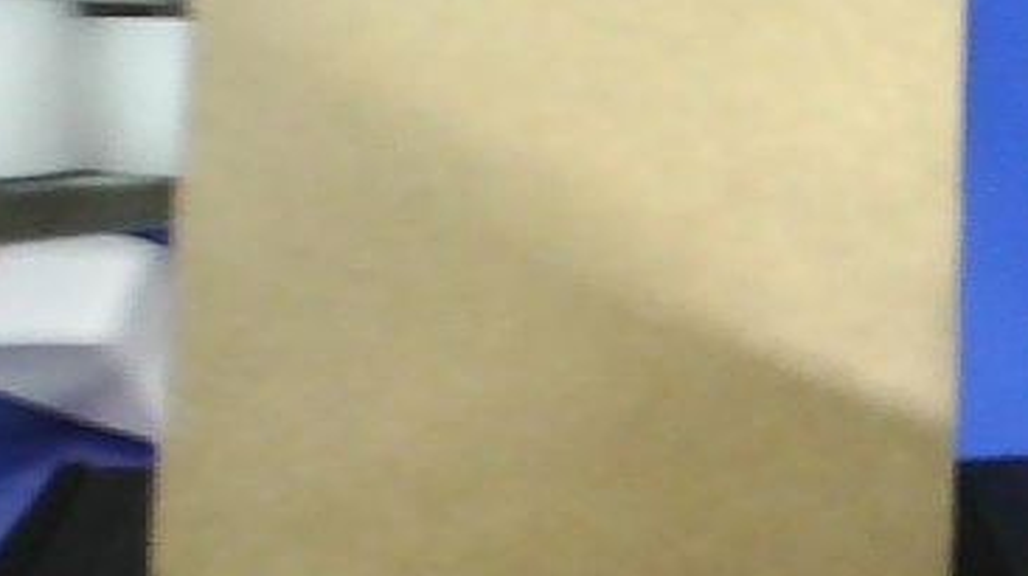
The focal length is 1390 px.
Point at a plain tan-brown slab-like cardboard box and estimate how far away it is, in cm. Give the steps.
Pixel: (551, 529)
Endpoints: (185, 210), (954, 228)
Size in pixels = sqrt((954 - 185)^2 + (228 - 210)^2) = 769 px
True size: about 5.0 cm
Depth = focal length * true size / size in pixels = 1390 * 5.0 / 769 = 9.0 cm
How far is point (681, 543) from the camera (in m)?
0.088
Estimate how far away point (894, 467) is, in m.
0.088
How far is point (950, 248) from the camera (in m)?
0.091
